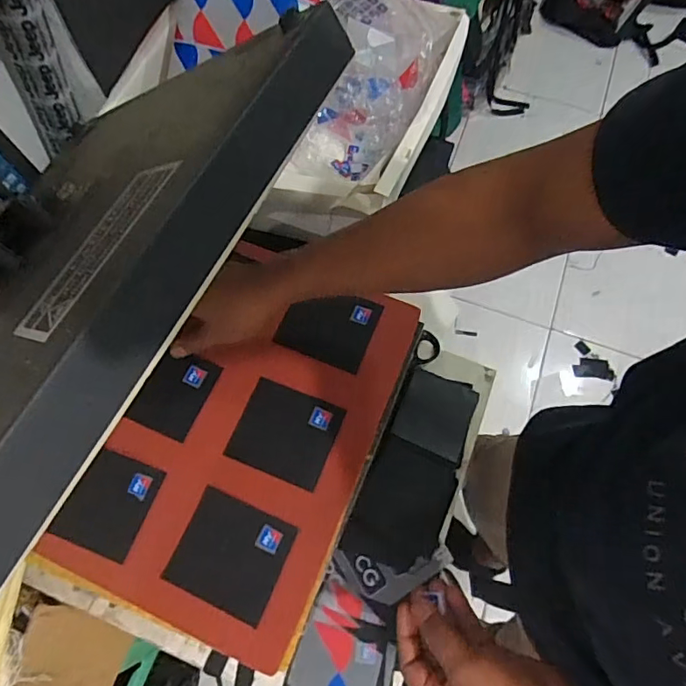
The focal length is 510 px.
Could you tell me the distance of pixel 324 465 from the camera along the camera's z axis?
520 mm

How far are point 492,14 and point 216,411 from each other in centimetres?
130.7

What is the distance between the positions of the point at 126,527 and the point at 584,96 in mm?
1888

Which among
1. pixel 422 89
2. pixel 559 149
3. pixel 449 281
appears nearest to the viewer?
pixel 559 149

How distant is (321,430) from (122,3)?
63.1 centimetres

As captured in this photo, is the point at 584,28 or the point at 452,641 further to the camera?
the point at 584,28

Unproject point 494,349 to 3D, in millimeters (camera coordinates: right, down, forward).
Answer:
(406, 17, 1388)

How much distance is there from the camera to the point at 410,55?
0.780m

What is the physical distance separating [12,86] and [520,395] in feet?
4.162

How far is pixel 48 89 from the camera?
624mm

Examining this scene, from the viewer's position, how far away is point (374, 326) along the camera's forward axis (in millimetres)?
570

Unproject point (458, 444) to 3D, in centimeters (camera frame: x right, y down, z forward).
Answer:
(14.6, 12.9, 65.9)

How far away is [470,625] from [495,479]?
0.309 m

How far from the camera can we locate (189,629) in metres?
0.461

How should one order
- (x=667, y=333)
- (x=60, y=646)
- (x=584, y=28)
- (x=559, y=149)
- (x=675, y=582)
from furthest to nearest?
(x=584, y=28) > (x=667, y=333) > (x=60, y=646) > (x=559, y=149) > (x=675, y=582)

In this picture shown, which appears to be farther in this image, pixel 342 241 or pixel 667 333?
pixel 667 333

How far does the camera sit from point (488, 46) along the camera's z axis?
4.558ft

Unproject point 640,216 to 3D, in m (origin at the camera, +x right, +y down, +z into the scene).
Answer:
(0.170, -0.073, 0.298)

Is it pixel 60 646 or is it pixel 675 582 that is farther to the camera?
pixel 60 646

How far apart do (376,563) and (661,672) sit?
35.3 cm

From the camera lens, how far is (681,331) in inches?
51.83

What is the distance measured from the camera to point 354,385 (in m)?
0.552

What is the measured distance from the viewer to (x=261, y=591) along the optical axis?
47.2 centimetres
